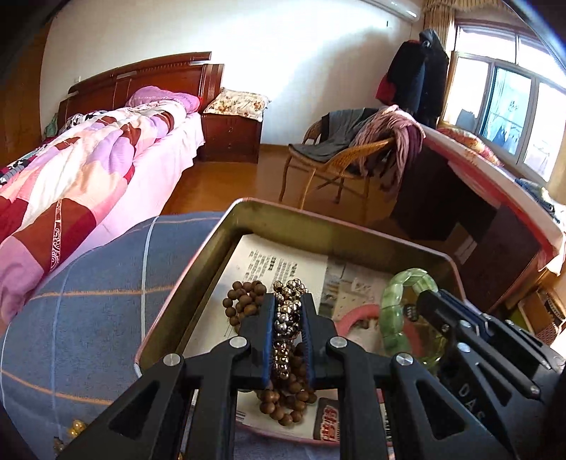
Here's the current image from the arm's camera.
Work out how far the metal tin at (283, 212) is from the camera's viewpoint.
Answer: Around 17.3 centimeters
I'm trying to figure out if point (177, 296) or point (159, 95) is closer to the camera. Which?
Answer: Point (177, 296)
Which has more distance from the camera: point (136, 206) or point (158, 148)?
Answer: Point (158, 148)
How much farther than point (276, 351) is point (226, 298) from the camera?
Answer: Around 3.4 centimeters
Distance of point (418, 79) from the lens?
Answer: Around 118.8 centimeters
